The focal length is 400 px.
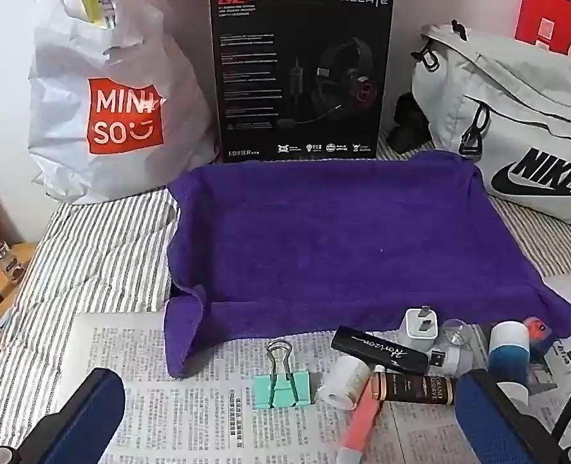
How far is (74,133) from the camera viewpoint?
0.40m

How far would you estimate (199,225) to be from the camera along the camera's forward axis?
397mm

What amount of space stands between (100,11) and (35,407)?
1.147 feet

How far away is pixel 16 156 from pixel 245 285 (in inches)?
21.06

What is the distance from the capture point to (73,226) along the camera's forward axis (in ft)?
1.44

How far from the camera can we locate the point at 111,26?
0.974 ft

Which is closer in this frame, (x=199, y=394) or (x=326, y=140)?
(x=199, y=394)

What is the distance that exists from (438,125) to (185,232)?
337 millimetres

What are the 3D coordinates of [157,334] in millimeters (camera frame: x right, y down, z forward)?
(-112, 88, 324)

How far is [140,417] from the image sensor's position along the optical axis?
0.868 ft

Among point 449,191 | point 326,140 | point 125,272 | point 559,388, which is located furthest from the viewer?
point 326,140

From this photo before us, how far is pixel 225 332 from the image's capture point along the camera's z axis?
0.31 meters

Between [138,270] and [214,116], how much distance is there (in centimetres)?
23.5

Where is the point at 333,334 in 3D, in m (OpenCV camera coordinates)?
(0.041, 0.086, 0.323)

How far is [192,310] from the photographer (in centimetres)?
29.4

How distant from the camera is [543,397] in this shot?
0.856 feet

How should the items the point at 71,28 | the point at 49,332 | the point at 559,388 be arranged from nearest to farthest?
1. the point at 559,388
2. the point at 71,28
3. the point at 49,332

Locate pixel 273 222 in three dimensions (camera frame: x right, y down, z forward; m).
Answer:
(-0.012, -0.011, 0.426)

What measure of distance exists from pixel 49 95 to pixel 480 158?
0.51 m

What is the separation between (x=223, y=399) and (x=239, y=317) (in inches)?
2.60

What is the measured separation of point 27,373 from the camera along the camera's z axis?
28.7 centimetres

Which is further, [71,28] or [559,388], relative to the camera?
[71,28]

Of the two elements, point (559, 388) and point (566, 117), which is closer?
point (559, 388)
